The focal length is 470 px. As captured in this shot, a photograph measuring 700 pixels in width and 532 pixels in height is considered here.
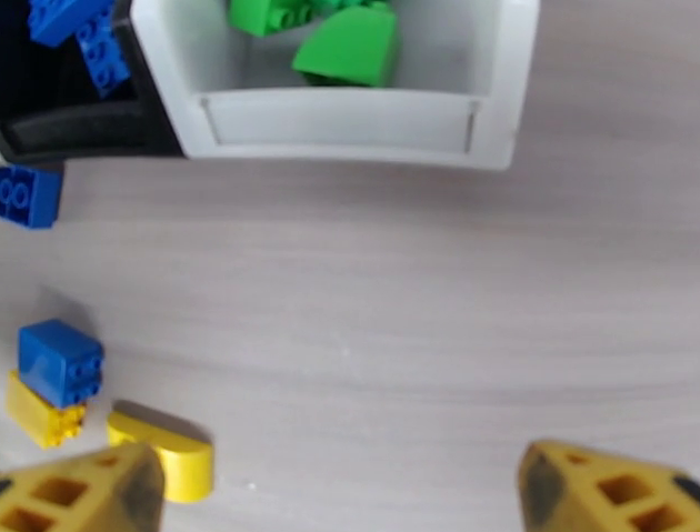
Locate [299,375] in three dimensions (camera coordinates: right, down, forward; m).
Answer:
(-0.022, 0.048, 0.201)

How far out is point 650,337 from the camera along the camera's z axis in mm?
172

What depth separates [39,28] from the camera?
16.5 centimetres

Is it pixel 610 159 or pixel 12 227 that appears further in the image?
pixel 12 227

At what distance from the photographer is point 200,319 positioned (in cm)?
20.8

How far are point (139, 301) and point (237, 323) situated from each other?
5.5cm

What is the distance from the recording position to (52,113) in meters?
0.164

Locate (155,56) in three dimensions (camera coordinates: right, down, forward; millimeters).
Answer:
(-64, -68, 130)

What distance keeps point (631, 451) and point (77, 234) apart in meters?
0.304

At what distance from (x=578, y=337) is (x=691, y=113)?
0.117m

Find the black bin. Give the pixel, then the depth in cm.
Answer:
(50, 131), 17.0 cm

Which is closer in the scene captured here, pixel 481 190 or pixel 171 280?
pixel 481 190

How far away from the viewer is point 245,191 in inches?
7.80

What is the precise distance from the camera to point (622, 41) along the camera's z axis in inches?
6.35

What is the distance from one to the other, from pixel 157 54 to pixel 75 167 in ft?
0.400

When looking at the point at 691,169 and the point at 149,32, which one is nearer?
the point at 149,32

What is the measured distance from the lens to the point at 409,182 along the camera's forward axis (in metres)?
0.185

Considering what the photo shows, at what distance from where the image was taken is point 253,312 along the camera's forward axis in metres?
0.202
